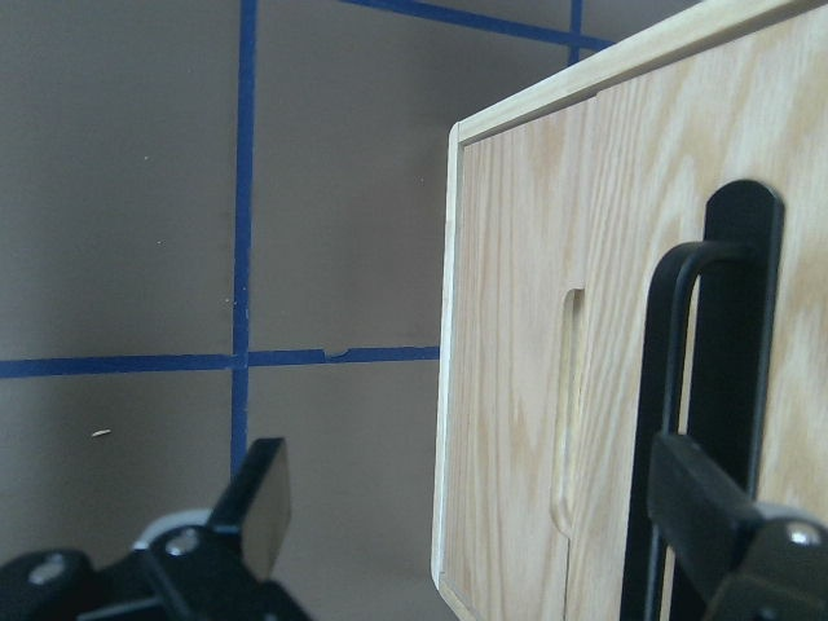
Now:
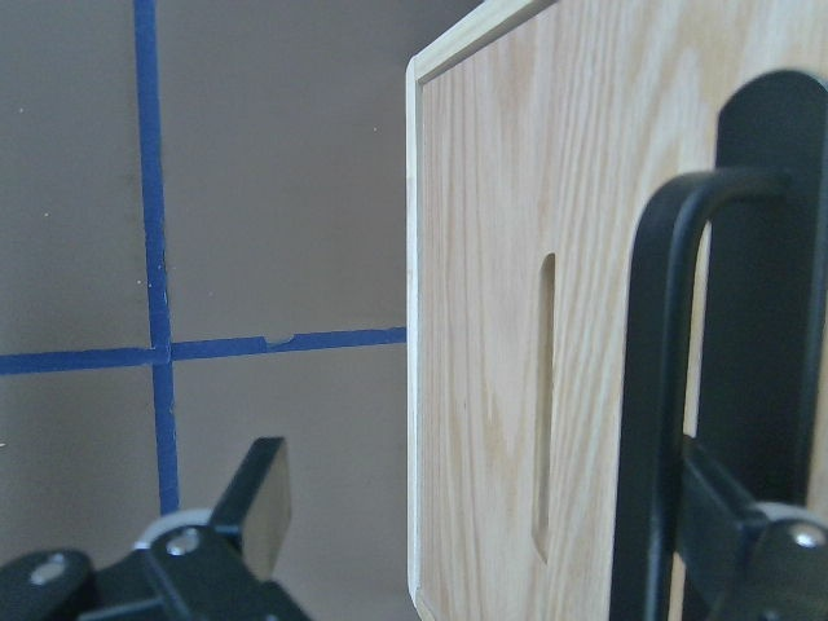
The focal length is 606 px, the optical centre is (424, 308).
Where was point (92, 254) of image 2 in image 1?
[191, 275]
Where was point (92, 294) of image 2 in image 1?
[189, 308]
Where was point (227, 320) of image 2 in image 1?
[294, 334]
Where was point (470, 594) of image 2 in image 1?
[492, 570]
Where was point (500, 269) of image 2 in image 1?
[529, 300]
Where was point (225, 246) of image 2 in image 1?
[297, 273]
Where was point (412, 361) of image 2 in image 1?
[443, 375]
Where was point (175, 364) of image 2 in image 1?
[250, 369]
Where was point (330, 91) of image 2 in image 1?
[387, 148]
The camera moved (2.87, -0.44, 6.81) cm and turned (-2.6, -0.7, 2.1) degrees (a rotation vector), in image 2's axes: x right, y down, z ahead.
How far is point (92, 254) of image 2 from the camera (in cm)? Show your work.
In image 1: (191, 275)
Lens distortion: small
With the camera's turn undone = (191, 275) rotated by (2.6, 0.7, -2.1) degrees = (197, 256)
Shift in x = 197 - 92 = 105 px
Pixels from centre = 197 - 424 = -227 px
Depth = (focal length * move right - pixels from centre * move ahead) / shift = (606 * 2.87 - (-227) * 6.81) / 105 = (1739.22 - (-1545.87)) / 105 = 3285.09 / 105 = 31.3 cm
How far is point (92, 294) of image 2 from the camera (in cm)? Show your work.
In image 1: (189, 308)
Lens distortion: small
With the camera's turn undone = (189, 308) rotated by (2.6, 0.7, -2.1) degrees = (197, 289)
Shift in x = 197 - 92 = 105 px
Pixels from centre = 197 - 424 = -227 px
Depth = (focal length * move right - pixels from centre * move ahead) / shift = (606 * 2.87 - (-227) * 6.81) / 105 = (1739.22 - (-1545.87)) / 105 = 3285.09 / 105 = 31.3 cm
